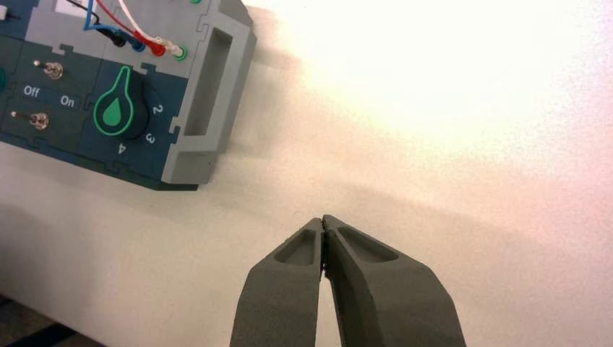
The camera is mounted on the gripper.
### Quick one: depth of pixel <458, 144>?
0.319 m

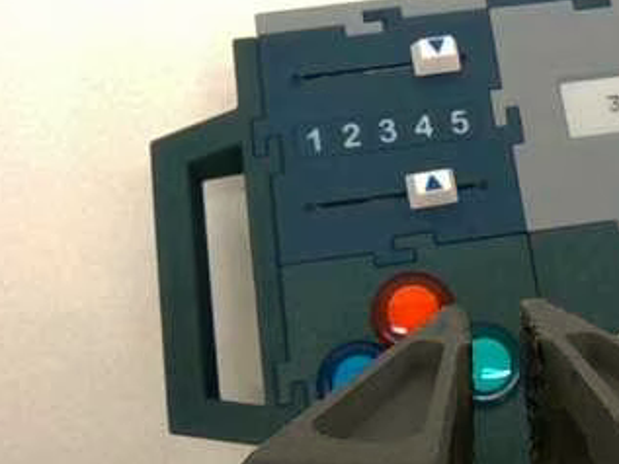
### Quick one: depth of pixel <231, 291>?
0.412 m

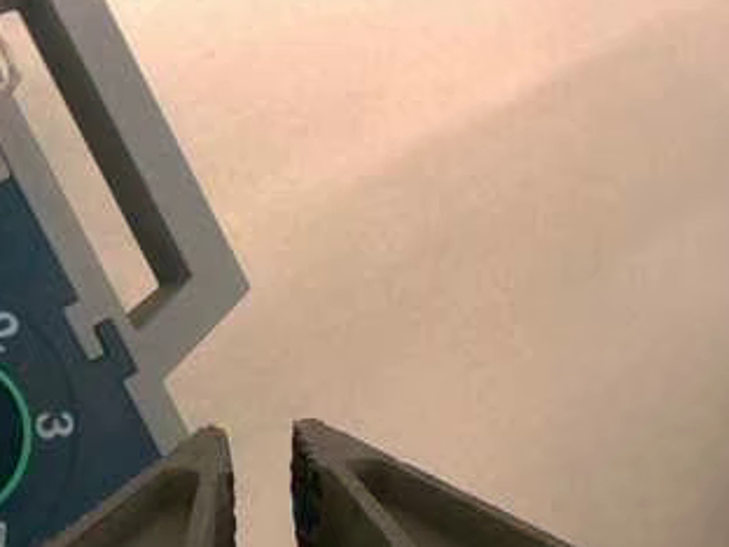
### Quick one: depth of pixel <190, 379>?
0.369 m

